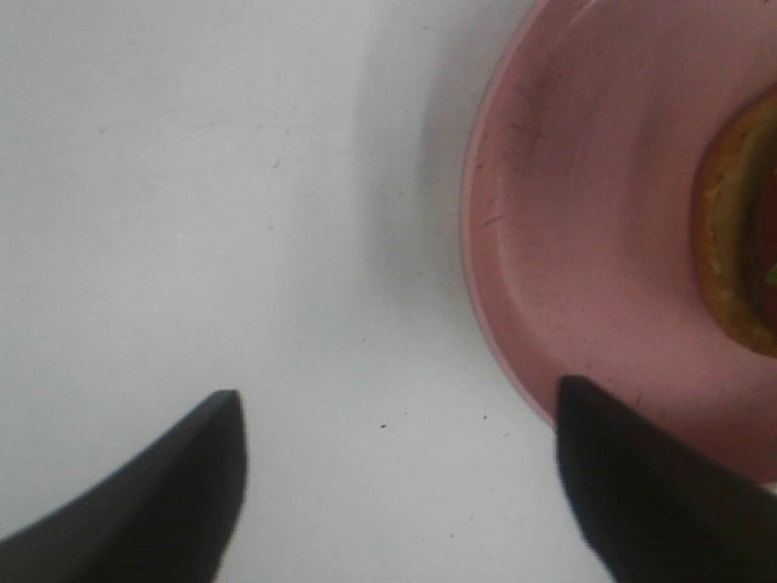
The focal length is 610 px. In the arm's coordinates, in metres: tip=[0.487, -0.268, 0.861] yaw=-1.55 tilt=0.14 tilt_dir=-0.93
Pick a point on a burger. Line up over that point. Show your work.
Burger: at (735, 232)
Where the gripper would land: (349, 271)
Gap right in the image ≈ 0.126 m
Gap up in the image ≈ 0.020 m
Image right, in the arm's axes = (cos(yaw), sin(yaw)) = (cos(-1.55), sin(-1.55)) = (0.021, -1.000)
Image up, in the arm's axes = (-sin(yaw), cos(yaw)) = (1.000, 0.021)
Move = gap right × image right + gap up × image up = 0.126 × (0.021, -1.000) + 0.020 × (1.000, 0.021) = (0.023, -0.126) m
New position = tip + move = (0.487, -0.268) + (0.023, -0.126) = (0.510, -0.394) m
Distance to move = √(0.023² + (-0.126)²) = 0.128 m
Lined up already (within 0.02 m)? 0.128 ≥ 0.02, so no
